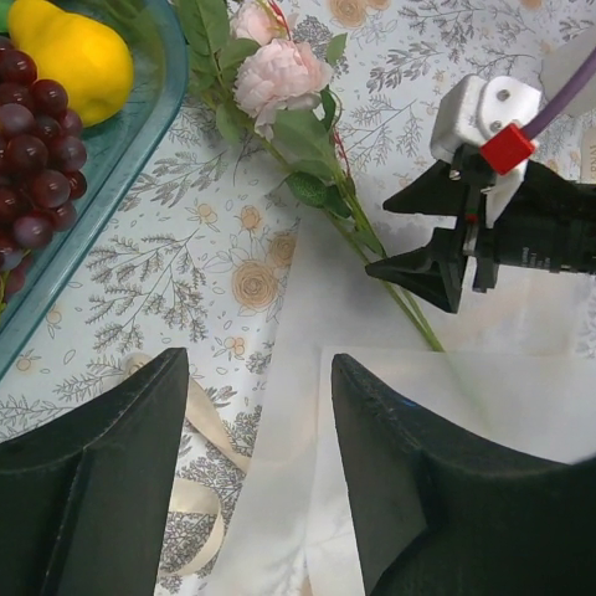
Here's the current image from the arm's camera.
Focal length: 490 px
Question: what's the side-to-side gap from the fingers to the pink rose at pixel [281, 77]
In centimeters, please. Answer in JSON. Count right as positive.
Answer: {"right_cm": 1.3}

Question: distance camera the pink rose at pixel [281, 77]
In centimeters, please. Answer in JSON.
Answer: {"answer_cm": 33.8}

